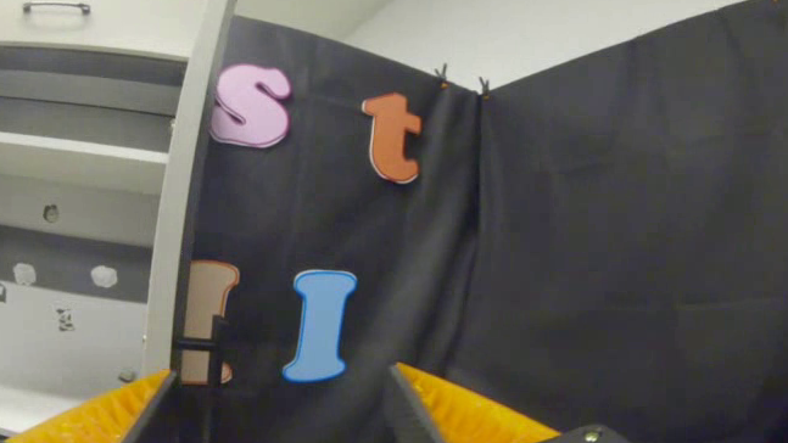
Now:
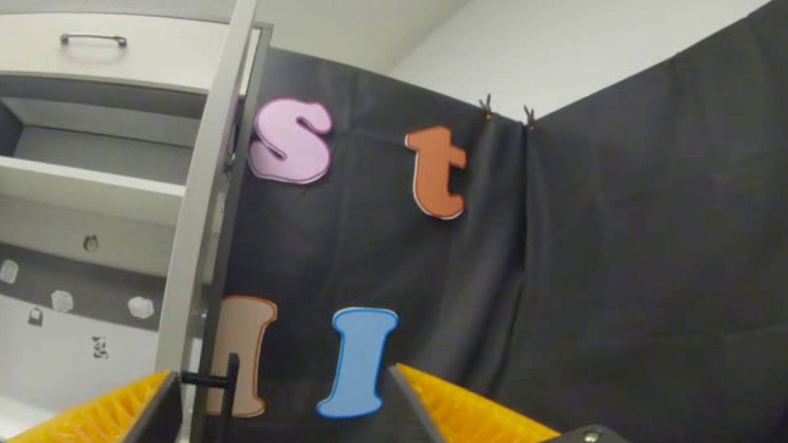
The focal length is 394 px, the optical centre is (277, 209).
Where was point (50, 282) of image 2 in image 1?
[11, 256]
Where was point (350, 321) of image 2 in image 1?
[310, 284]
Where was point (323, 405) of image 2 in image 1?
[288, 369]
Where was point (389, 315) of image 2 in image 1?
[348, 278]
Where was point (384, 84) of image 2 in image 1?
[341, 51]
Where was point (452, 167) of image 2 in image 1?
[407, 133]
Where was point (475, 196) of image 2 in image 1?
[430, 161]
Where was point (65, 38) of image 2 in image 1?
[27, 7]
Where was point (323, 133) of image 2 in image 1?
[282, 98]
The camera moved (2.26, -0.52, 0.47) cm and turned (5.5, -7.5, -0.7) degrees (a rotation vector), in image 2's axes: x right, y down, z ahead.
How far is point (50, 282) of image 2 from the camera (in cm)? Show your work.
Match in image 1: (11, 256)
Lens distortion: too large to triangulate
Estimated depth: about 70.6 cm
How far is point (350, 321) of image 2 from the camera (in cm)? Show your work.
Match in image 1: (310, 284)
Lens distortion: too large to triangulate
Estimated depth: about 81.1 cm
